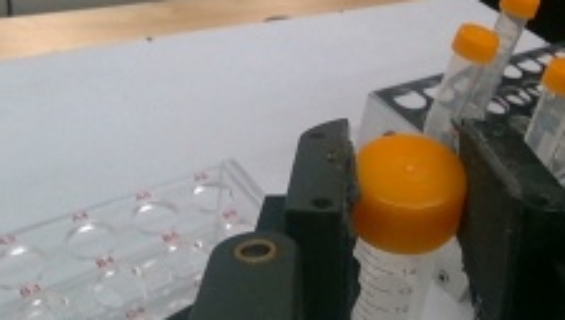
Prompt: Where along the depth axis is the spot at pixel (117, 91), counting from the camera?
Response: 0.40 meters

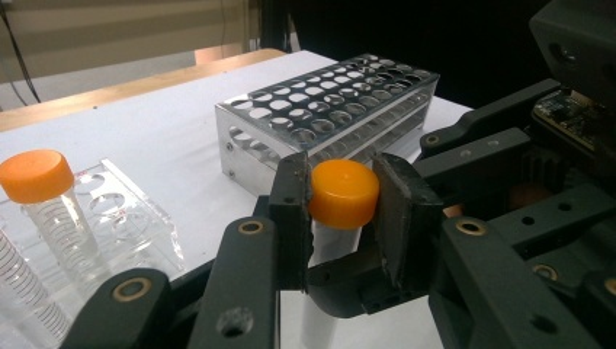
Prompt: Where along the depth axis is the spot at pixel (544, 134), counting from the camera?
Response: 0.11 meters

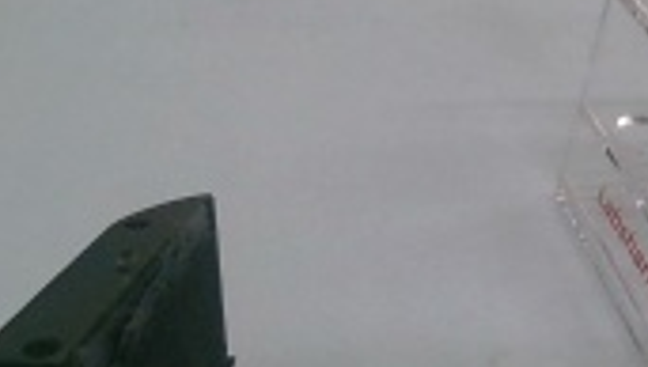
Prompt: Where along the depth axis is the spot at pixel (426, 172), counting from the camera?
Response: 0.25 meters

